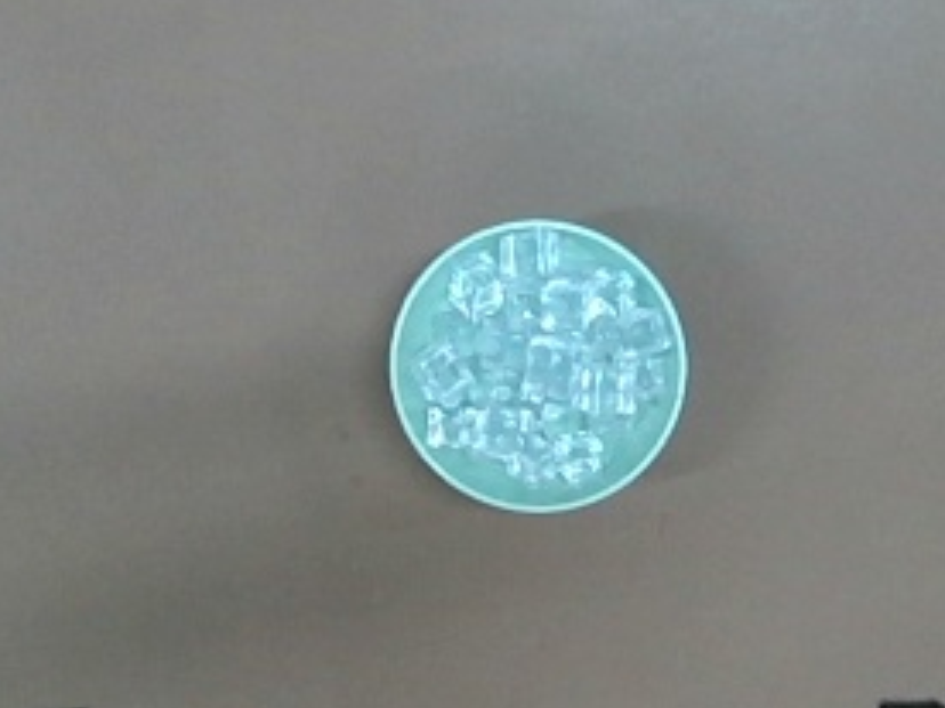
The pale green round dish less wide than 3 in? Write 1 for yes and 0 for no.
0

